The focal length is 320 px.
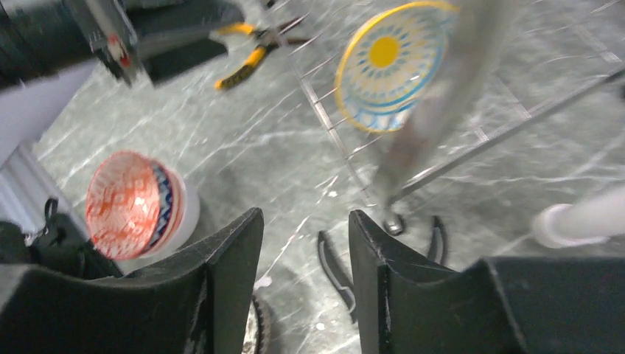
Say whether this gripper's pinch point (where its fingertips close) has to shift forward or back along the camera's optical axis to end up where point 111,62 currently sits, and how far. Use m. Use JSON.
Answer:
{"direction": "forward", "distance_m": 0.063}

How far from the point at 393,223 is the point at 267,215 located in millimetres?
151

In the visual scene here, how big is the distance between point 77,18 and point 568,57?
1.419ft

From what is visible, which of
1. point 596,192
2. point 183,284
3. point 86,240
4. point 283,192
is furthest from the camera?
point 86,240

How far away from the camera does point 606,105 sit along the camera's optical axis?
12.11 inches

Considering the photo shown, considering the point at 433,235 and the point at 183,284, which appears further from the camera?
the point at 433,235

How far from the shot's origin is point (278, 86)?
1.429ft

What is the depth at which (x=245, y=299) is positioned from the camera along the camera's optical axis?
0.379ft

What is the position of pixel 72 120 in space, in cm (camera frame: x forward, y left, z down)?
(55.6, 43.2, -9.6)

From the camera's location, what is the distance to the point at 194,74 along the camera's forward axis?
49.2 cm

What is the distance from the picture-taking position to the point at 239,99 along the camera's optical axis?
451 millimetres

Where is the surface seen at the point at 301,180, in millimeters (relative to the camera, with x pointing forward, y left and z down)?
(387, 21, 6)

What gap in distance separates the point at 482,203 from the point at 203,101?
392 mm

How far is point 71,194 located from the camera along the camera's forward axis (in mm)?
507

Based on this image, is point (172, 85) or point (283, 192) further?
point (172, 85)

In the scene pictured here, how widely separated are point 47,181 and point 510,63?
2.304 feet

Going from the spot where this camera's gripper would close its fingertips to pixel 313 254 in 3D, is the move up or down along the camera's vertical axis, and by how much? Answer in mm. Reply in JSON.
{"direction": "down", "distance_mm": 70}

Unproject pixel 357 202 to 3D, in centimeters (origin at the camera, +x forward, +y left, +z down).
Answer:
(35.9, -4.4, 3.0)

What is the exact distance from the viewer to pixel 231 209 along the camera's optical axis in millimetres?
407

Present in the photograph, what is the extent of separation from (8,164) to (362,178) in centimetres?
64.4

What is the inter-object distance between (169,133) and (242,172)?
148 millimetres

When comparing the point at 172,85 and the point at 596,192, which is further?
the point at 172,85

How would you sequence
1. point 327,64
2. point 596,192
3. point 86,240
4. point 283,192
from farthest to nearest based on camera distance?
point 86,240 > point 327,64 > point 283,192 > point 596,192

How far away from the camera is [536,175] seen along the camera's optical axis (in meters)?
0.31

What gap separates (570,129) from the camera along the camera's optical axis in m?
0.31

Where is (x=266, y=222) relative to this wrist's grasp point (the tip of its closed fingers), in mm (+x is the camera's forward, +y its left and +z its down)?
(238, 57, 38)

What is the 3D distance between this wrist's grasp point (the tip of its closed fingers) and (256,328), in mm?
191
